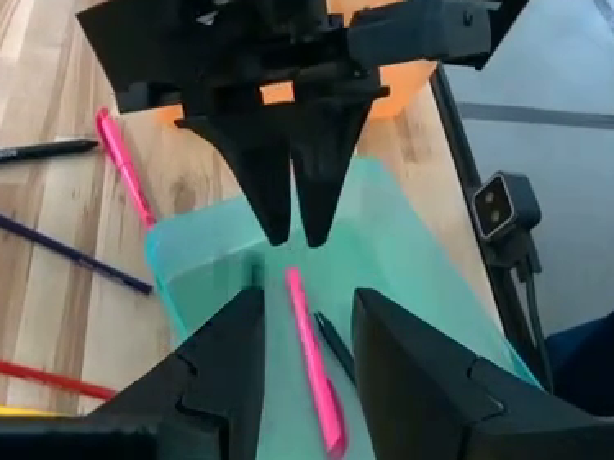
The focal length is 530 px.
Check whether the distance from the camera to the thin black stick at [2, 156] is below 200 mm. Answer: no
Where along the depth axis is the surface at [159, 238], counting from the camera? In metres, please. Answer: 0.344
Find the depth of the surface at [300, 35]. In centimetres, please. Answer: 17.4
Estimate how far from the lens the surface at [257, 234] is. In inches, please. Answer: 16.3
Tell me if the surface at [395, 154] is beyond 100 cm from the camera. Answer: no
